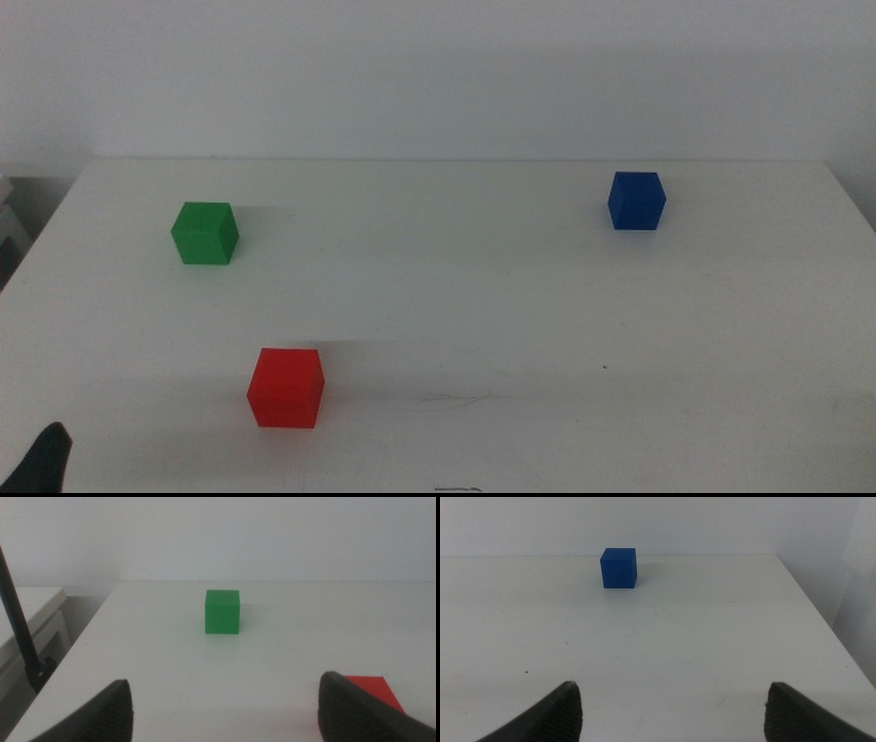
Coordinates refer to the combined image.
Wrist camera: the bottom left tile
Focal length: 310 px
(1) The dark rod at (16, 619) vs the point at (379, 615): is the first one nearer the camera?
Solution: Yes.
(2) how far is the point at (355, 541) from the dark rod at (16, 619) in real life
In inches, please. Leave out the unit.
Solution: 23.1
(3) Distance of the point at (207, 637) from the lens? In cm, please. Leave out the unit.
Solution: 47.3
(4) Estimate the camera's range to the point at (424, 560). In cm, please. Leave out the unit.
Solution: 61.9
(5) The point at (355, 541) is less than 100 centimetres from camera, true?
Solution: Yes.
